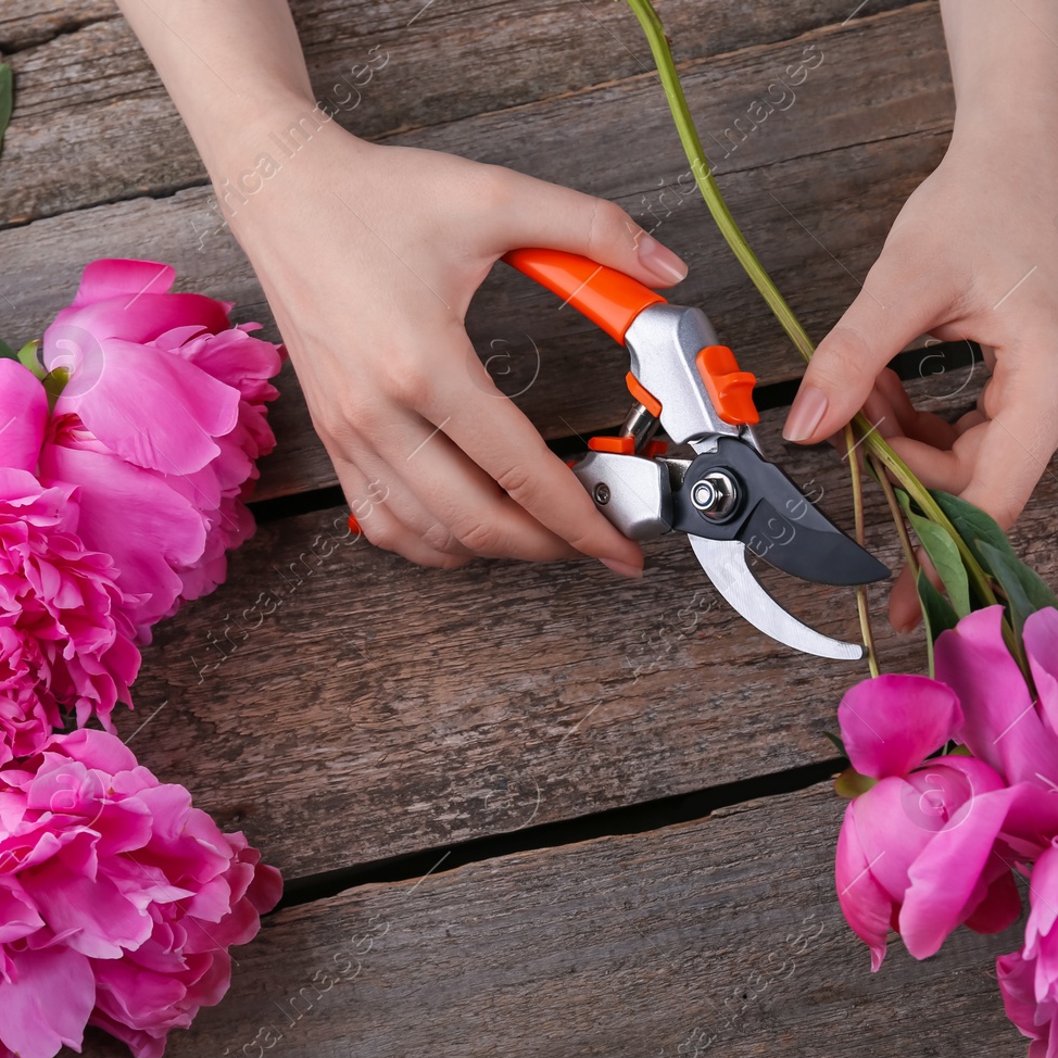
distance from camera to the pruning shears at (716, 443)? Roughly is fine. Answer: approximately 18 in
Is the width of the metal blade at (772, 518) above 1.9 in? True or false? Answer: false
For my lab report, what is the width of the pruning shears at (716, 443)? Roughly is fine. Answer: approximately 2 in
